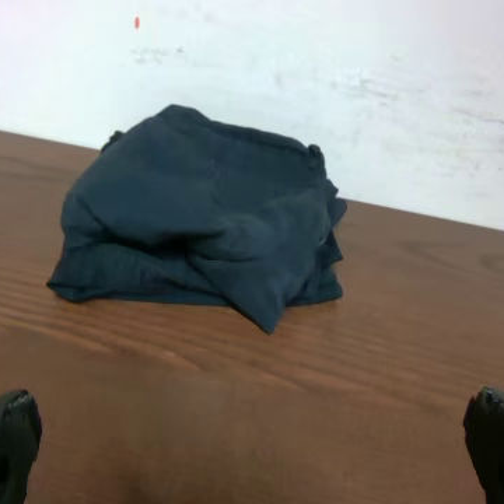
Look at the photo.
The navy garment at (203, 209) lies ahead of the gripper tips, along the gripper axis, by 26.9 cm.
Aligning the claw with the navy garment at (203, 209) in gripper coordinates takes 4.1 cm to the left and 5.6 cm down.
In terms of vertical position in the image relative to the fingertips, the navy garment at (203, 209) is further up.
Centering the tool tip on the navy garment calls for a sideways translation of 4.1 cm to the left.
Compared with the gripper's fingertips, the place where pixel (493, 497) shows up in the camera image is lower.
